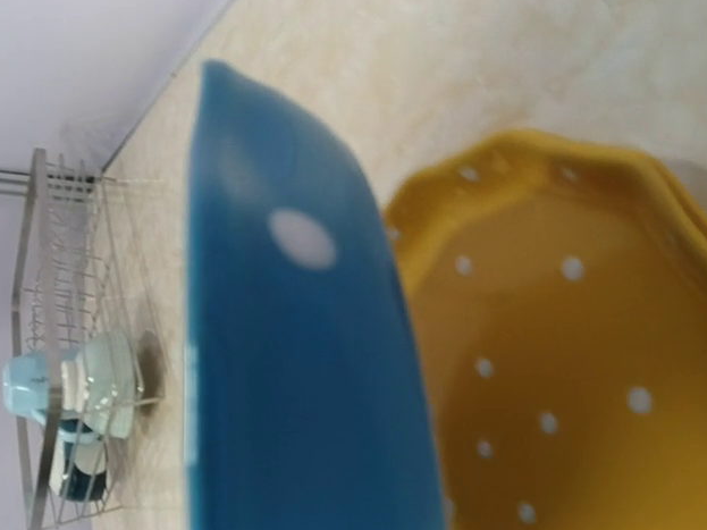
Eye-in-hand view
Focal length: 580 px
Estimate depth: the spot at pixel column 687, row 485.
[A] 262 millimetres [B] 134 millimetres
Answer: B
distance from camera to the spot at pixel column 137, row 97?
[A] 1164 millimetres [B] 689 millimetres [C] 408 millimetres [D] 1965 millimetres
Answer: B
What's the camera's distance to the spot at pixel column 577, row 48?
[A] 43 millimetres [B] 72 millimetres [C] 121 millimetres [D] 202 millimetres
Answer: D
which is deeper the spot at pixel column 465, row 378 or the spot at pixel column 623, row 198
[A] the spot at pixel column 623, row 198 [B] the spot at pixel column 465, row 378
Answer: B
